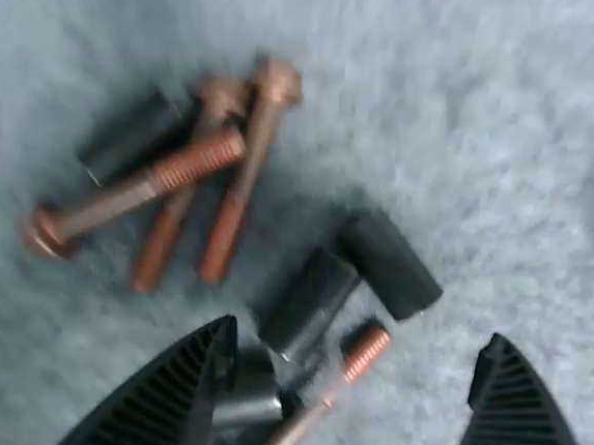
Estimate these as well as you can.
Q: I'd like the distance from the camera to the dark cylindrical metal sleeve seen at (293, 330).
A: 135 millimeters
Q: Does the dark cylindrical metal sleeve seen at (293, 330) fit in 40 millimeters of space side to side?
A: yes
